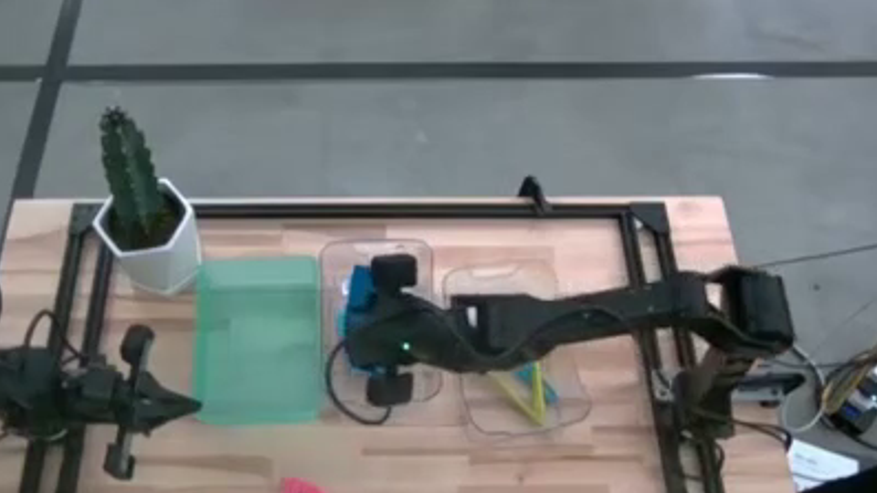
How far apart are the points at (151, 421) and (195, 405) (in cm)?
6.2
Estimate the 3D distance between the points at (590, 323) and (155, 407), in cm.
51.0
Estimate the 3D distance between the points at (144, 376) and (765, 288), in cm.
68.5
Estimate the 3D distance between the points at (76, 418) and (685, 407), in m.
0.762
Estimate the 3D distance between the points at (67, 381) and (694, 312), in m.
0.703
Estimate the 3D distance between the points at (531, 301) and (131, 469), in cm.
51.7
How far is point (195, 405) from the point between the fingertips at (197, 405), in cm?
0.5
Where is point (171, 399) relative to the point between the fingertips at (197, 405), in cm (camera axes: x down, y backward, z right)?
-0.9, 0.7, -3.1
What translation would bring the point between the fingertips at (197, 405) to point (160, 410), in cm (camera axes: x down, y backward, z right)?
0.4, 1.4, -4.3
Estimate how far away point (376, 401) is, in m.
0.877
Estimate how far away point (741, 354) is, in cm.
69.1
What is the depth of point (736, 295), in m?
0.700
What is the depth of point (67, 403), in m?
0.845
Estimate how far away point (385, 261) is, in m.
0.847
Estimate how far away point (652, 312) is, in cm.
68.0
